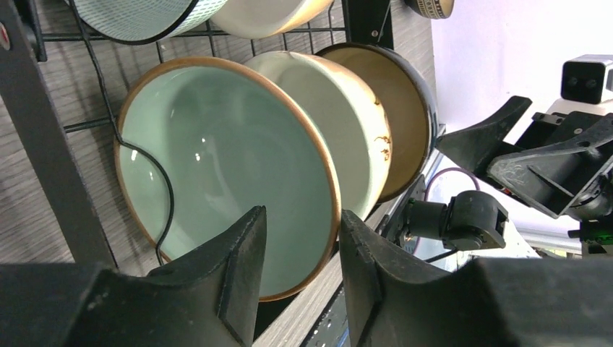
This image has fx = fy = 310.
Say the depth of point <598, 156>. Round it. Spell it out. -> ten inches
what depth is point <118, 218> at
Round it. Spell it out. -> seven inches
What distance is there between point <400, 276> and point <164, 148>? Round it. Spell it out. -> six inches
From this vantage point, how far off is point <543, 108>? Round it. Spell it out. -> twenty-four inches
Can you tell how far point <243, 320> is from the camera? Round it. Spell it out. -> four inches
Tell me the distance between point <144, 287> and point <118, 218>. Round it. Spell it out. -> six inches
how far apart point <598, 156> and point <543, 108>
Round it. Spell it out. -> seventeen inches
